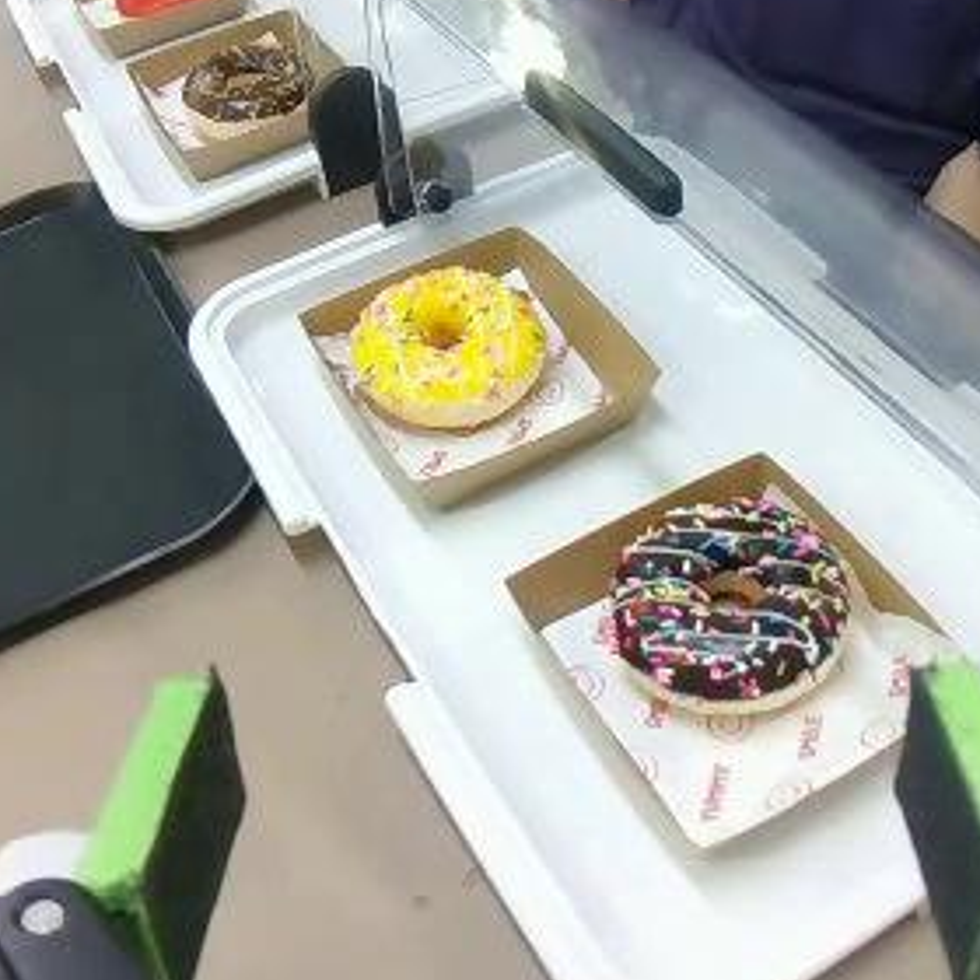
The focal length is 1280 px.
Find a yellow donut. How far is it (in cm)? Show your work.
Pixel: (453, 341)
Opposite edges: (351, 348), (544, 348)
Apparent span = 544 − 351 = 193 px
Physical span ≈ 8.9 cm
Depth = focal length × physical span / apparent span = 1280 × 8.9 / 193 = 59.0 cm
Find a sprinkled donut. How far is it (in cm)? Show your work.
Pixel: (733, 596)
Opposite edges: (610, 607), (848, 607)
Apparent span = 848 − 610 = 238 px
Physical span ≈ 8.8 cm
Depth = focal length × physical span / apparent span = 1280 × 8.8 / 238 = 47.3 cm
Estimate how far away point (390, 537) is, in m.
0.55
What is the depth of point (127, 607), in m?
0.54
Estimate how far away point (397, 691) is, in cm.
47.0
